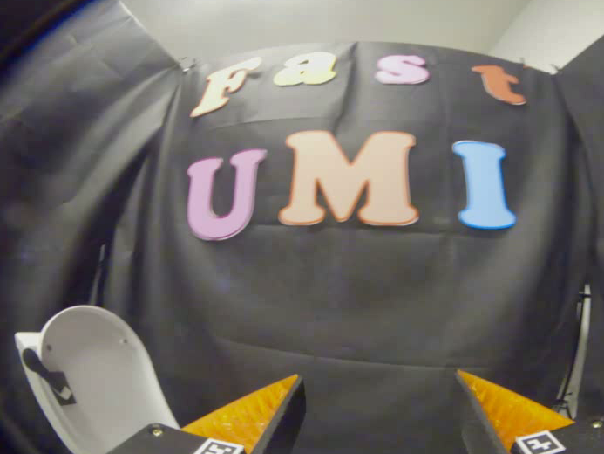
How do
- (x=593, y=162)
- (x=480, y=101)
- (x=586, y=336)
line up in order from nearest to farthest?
1. (x=586, y=336)
2. (x=593, y=162)
3. (x=480, y=101)

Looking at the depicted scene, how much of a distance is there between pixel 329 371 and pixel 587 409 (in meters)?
0.81

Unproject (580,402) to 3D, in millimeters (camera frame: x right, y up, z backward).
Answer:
(772, -560, -357)

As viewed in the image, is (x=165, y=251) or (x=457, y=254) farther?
(x=165, y=251)

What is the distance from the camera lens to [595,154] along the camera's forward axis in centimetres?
50.6

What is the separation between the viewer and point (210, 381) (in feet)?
2.38

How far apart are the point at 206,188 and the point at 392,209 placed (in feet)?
1.97

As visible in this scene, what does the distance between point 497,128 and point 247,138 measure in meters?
0.80

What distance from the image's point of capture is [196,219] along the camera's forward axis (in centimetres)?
90.1

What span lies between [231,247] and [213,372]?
43.1 cm

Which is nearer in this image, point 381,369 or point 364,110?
point 381,369

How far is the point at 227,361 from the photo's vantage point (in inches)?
28.57

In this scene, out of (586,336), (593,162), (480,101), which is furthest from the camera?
(480,101)

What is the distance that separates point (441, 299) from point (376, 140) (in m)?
0.54

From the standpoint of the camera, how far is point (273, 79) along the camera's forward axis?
0.99 m

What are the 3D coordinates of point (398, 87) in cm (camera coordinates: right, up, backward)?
(28.6, 56.3, -83.8)

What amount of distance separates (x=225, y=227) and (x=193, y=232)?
0.13 metres

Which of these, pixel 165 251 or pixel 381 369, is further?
pixel 165 251

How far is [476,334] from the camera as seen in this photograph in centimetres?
53.7

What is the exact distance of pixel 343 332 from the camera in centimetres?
65.8

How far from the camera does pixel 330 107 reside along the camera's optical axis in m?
0.86

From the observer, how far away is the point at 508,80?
757 mm

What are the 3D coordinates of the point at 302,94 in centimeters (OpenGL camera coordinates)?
(-2.9, 53.4, -91.4)
